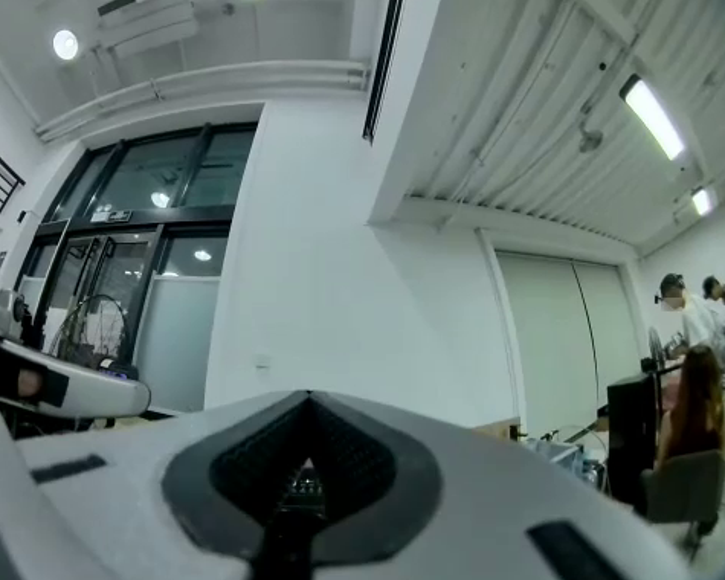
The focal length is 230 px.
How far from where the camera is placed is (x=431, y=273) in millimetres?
1904

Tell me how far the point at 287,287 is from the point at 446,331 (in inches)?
48.71

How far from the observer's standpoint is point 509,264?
2366 millimetres

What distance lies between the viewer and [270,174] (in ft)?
6.428

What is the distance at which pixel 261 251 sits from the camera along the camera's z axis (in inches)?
65.60

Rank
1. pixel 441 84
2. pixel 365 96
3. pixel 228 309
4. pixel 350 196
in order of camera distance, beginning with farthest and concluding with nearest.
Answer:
1. pixel 365 96
2. pixel 350 196
3. pixel 228 309
4. pixel 441 84

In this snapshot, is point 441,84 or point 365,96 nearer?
point 441,84

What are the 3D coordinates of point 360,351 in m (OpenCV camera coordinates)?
(-0.004, 0.423, 1.563)

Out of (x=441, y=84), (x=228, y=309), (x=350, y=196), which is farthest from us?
(x=350, y=196)

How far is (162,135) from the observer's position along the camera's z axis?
91.30 inches

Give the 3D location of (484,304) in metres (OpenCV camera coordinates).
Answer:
(1.041, 0.125, 1.916)

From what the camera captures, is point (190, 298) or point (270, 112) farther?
point (270, 112)

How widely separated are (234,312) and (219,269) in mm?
746

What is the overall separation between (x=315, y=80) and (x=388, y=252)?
2.734 m

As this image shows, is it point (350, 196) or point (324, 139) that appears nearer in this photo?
point (350, 196)

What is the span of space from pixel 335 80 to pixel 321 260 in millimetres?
2753

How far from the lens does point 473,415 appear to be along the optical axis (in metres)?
1.563

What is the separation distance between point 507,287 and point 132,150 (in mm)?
5590

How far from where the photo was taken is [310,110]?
8.141 feet

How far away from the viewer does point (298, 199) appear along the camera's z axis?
190.8cm

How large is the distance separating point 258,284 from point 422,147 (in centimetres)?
144.2

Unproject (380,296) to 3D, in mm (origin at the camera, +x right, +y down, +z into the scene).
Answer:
(137, 51, 1735)

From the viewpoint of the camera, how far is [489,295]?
6.442 feet
